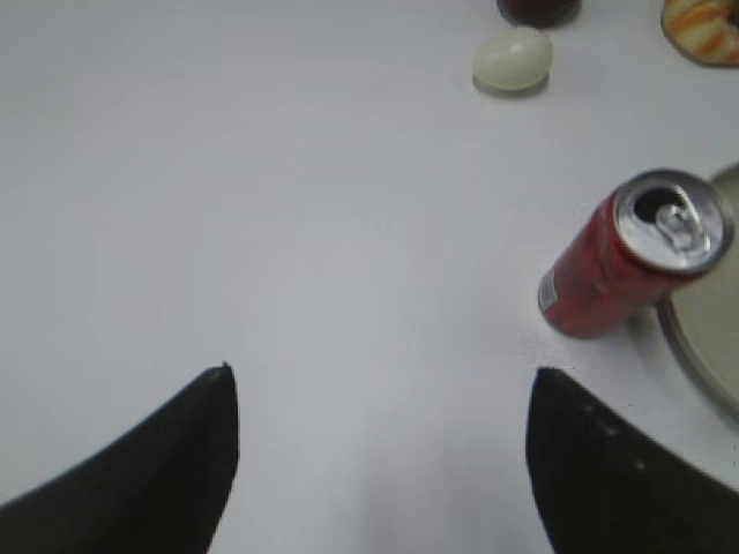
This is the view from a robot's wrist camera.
- the cola @ (606,269) horizontal offset from tool tip: 110 millimetres right
